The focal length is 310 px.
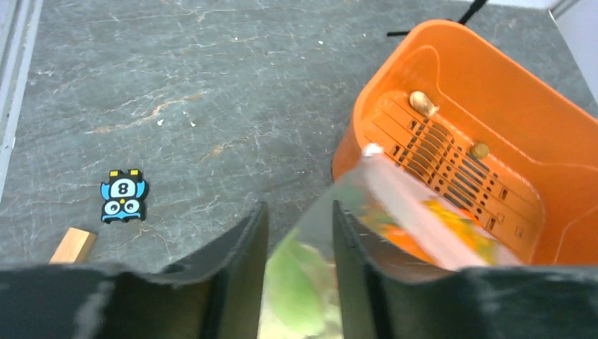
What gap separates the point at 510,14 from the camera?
735 mm

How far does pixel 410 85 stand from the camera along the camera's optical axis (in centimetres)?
52.0

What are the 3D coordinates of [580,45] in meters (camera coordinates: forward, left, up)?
(0.747, -0.682, 0.308)

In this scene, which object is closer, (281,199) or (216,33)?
(281,199)

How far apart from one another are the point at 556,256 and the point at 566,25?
66.7 cm

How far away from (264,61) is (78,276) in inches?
21.40

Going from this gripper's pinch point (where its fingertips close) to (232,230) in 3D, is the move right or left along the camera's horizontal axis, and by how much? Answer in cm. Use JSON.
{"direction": "left", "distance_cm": 2.4}

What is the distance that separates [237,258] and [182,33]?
543 mm

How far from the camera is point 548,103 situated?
423 mm

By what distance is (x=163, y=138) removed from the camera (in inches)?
17.72

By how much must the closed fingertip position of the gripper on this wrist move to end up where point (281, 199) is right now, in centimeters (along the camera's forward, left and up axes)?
(30.5, 3.2, -2.5)

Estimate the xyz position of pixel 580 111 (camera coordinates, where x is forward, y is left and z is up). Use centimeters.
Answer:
(40.6, -37.2, 8.0)

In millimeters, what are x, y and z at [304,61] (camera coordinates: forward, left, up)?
(553, -1, 198)

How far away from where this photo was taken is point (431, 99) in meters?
0.53

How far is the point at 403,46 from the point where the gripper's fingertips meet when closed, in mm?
317

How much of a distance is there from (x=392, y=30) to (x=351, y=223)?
0.62 metres

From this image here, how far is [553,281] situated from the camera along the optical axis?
0.03 meters

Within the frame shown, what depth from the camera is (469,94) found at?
483 mm

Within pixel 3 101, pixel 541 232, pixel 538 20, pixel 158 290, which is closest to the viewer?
pixel 158 290

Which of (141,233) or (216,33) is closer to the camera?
(141,233)

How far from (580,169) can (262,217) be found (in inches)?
21.35

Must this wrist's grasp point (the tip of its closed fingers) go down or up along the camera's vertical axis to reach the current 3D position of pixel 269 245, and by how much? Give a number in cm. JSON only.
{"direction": "down", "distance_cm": 8.6}

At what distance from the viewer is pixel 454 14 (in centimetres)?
68.7

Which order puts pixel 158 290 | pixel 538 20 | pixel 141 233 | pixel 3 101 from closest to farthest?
1. pixel 158 290
2. pixel 141 233
3. pixel 3 101
4. pixel 538 20

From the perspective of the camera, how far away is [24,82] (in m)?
0.44

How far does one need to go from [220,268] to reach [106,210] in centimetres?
39.0

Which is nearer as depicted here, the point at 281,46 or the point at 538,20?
the point at 281,46
